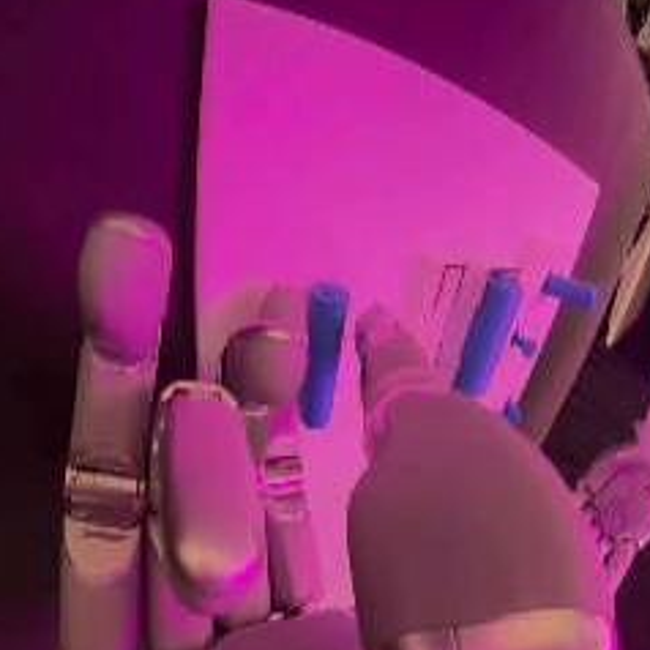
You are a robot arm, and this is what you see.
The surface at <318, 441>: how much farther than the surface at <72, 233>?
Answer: 0.094 m
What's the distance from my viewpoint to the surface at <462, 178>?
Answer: 0.174 m
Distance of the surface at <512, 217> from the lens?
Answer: 0.216 m
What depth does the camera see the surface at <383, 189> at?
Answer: 0.146 m
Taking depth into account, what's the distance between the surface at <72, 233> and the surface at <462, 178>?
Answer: 0.167 m
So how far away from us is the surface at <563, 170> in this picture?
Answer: 0.244 m
